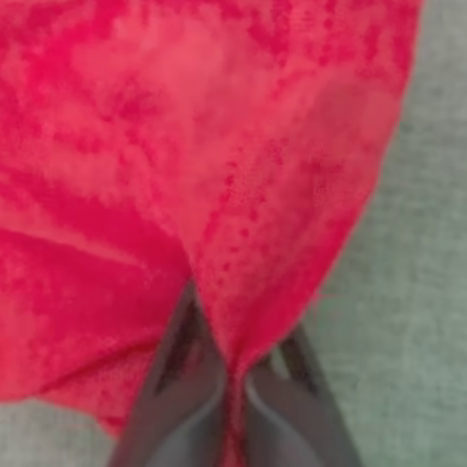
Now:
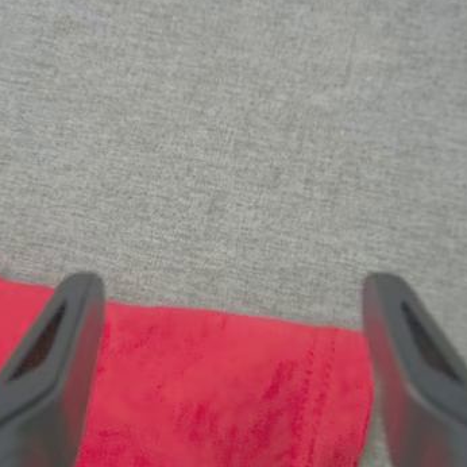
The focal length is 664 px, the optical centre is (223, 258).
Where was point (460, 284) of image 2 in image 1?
out of view
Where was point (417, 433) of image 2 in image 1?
on the gripper
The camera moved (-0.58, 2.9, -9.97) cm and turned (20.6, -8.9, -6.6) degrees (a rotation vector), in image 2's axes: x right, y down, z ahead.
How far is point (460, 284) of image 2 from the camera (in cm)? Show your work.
Match in image 1: out of view, so can't triangulate
Depth by eye ≈ 18.8 cm
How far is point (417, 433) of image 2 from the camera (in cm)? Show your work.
Match in image 1: it moves with the camera, so can't triangulate
Depth by eye ≈ 8.5 cm
